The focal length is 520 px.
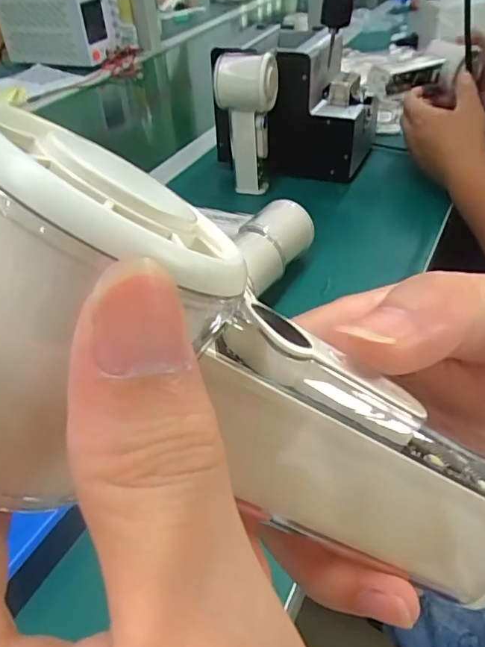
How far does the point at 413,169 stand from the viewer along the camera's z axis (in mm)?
666

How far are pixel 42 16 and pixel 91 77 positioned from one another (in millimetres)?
160

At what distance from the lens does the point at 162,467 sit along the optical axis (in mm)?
67

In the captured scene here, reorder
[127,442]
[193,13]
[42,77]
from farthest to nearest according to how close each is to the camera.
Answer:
1. [193,13]
2. [42,77]
3. [127,442]

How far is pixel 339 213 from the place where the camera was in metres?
0.593

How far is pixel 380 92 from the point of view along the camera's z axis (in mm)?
637

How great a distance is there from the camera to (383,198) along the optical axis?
61.6 centimetres

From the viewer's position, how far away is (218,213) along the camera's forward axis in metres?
0.536

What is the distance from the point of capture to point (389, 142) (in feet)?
2.425

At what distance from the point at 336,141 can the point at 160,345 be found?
603 mm

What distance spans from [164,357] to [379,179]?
24.81 inches

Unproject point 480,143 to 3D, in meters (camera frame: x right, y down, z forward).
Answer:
(0.253, -0.191, 0.567)

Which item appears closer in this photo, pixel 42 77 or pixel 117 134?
pixel 42 77

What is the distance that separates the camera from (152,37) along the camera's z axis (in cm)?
129.1

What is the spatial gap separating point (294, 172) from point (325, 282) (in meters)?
0.227

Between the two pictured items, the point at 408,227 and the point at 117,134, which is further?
the point at 117,134

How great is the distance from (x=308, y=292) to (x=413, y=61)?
1.126 feet

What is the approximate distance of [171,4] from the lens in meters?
1.639

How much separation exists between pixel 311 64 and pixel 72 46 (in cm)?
75.8

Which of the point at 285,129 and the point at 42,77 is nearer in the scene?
the point at 285,129

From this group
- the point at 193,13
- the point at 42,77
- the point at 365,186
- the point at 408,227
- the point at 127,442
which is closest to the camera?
the point at 127,442

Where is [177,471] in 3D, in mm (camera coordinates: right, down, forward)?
(-8, 19, 68)

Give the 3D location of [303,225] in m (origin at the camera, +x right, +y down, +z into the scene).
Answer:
(0.056, -0.090, 0.489)
